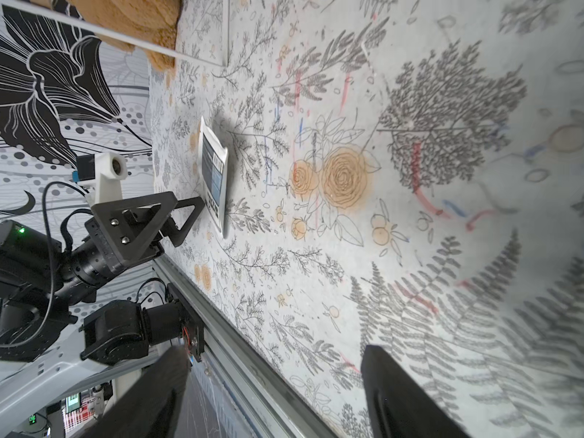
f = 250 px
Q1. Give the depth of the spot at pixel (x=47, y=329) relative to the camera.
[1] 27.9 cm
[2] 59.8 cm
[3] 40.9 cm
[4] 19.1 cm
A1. [1]

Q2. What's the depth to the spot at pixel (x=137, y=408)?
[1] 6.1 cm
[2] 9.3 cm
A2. [1]

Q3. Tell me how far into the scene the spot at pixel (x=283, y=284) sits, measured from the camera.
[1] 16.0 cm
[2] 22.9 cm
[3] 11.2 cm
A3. [2]

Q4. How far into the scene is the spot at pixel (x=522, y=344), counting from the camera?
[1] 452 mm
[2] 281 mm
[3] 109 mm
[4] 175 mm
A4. [3]

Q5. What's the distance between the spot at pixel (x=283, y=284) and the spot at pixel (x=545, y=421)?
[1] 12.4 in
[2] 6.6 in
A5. [2]

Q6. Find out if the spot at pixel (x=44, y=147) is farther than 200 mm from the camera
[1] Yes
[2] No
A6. [1]

